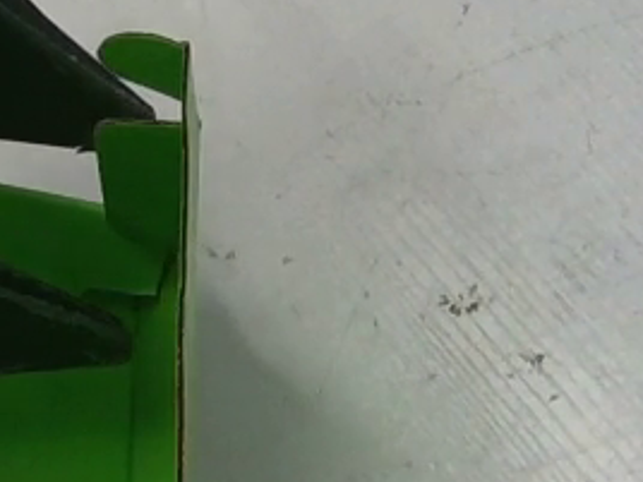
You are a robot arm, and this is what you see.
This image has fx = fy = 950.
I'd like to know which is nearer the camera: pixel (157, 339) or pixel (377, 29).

pixel (157, 339)

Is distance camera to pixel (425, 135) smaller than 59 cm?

yes

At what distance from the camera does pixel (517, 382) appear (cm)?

26.9 cm

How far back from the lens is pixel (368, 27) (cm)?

32.6 cm

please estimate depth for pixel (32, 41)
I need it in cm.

21.5 cm

